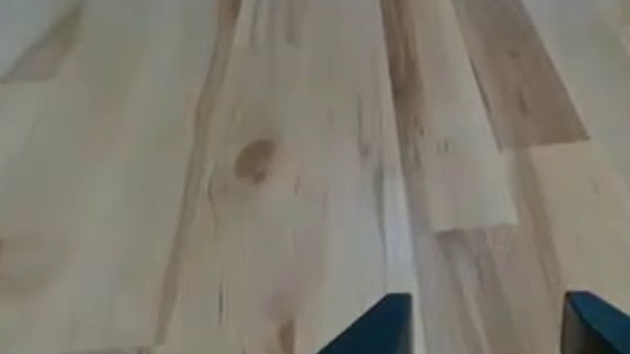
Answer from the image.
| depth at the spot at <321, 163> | 31.2 cm |
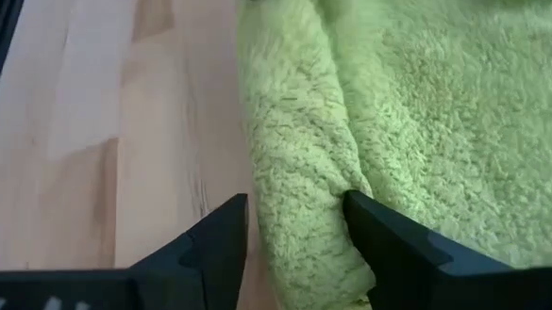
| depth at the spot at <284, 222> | 9.9 cm |
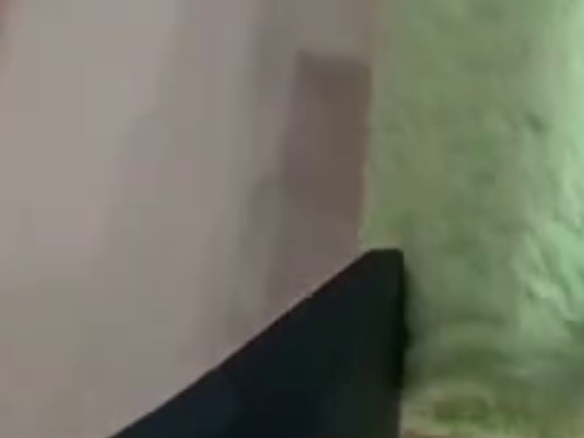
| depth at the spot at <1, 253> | 13.2 cm |
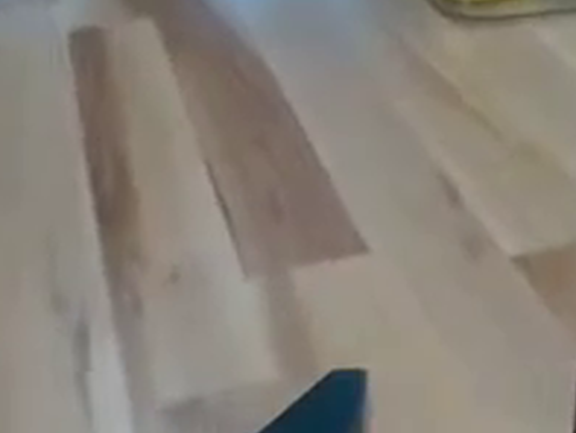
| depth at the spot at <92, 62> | 47.3 cm |
